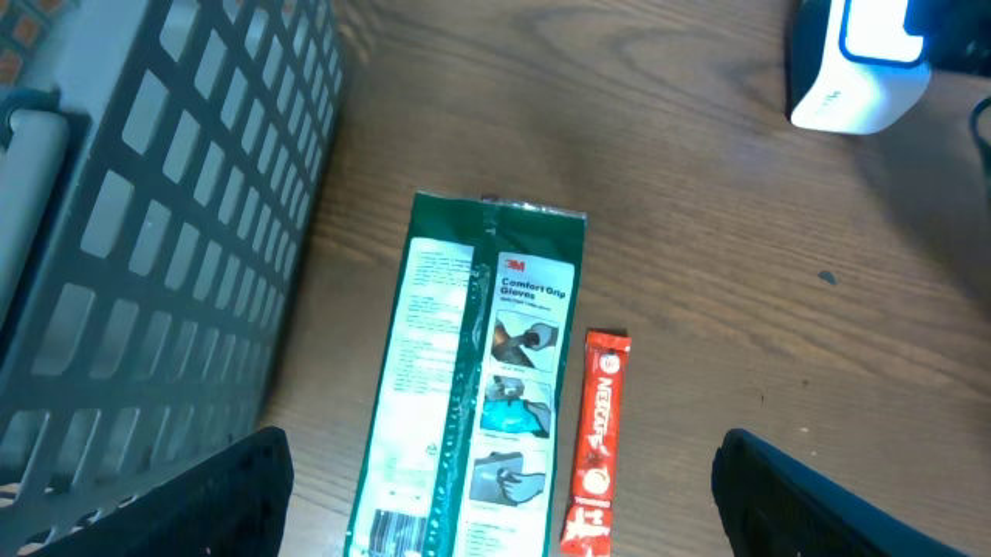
Teleop check — nudging the hand 10 in forward, would it still be short of the long green glove package @ (456,481)? -> no
Does the small orange-edged packet @ (586,525) lie left or right of the jaws? -> right
What's the remaining forward stroke to the small orange-edged packet @ (586,525)? -> roughly 6.5 in
Exercise: find the lateral displacement from the fingertips to the long green glove package @ (456,481). -> 1.1 in to the left
What is the up/down distance the TCP must travel in the tool frame to align with the small orange-edged packet @ (586,525)? -> 9.1 in down
